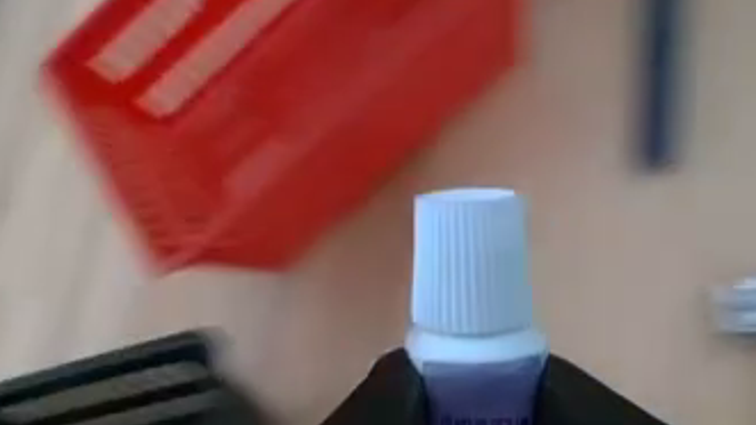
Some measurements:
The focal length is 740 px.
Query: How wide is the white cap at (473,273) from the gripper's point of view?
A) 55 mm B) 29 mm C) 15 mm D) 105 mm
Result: C)
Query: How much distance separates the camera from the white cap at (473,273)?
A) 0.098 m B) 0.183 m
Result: A)
